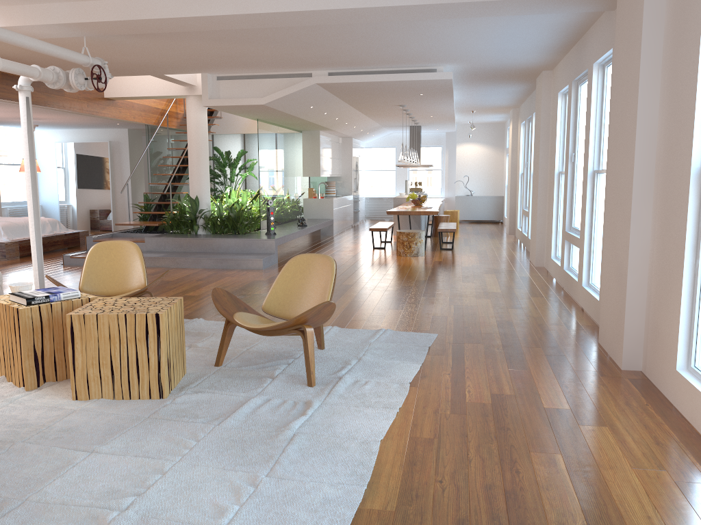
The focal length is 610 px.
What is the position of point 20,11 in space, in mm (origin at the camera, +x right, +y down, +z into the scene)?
(-2899, -2212, 5339)

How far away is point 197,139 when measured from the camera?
31.8 ft

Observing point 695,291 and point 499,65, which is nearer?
point 695,291

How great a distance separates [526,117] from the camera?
11.4 m

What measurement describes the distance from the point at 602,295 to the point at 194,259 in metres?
5.80

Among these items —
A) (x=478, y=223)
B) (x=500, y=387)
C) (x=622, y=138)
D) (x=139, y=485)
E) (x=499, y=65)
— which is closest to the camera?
(x=139, y=485)

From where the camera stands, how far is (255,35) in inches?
242

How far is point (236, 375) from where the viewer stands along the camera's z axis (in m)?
3.97

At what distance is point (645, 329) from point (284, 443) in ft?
8.26

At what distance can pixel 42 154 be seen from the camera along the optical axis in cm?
1372

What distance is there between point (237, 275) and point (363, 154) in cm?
997

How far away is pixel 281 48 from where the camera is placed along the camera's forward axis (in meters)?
6.73

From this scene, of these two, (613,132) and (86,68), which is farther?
(86,68)

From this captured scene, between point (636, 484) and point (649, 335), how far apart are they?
62.6 inches

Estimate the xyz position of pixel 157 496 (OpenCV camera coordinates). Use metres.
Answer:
(-0.79, 0.95, 2.47)

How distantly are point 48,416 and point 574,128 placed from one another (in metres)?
5.95

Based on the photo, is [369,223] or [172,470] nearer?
[172,470]

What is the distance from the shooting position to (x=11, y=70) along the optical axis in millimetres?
5278

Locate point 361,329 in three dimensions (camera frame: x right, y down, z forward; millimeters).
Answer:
(96, 570, 5183)

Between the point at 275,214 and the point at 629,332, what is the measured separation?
8.14 m

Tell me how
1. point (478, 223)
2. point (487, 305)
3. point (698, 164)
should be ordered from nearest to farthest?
1. point (698, 164)
2. point (487, 305)
3. point (478, 223)

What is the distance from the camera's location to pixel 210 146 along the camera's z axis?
46.3ft

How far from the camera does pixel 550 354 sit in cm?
442
